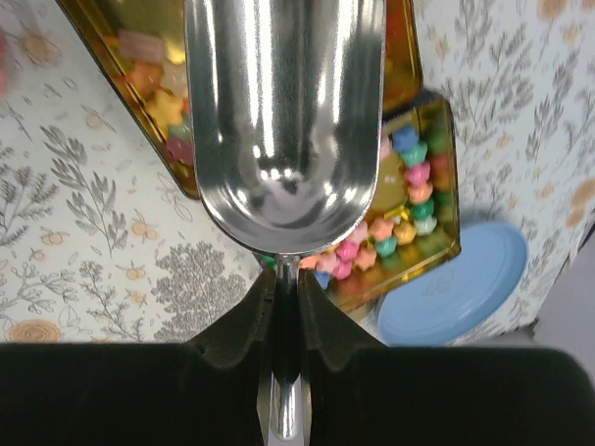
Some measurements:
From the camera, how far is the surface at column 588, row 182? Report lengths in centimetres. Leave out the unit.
46
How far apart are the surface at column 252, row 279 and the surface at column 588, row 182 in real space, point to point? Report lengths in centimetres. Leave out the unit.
41
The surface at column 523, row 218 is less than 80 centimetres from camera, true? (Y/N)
Y
